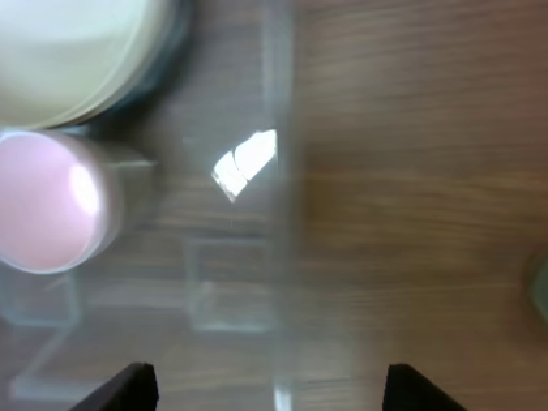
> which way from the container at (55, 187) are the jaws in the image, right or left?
Right
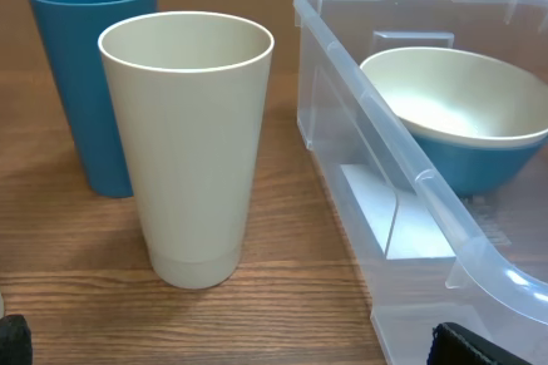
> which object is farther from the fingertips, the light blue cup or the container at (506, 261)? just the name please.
The light blue cup
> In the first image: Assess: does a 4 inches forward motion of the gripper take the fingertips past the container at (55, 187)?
No
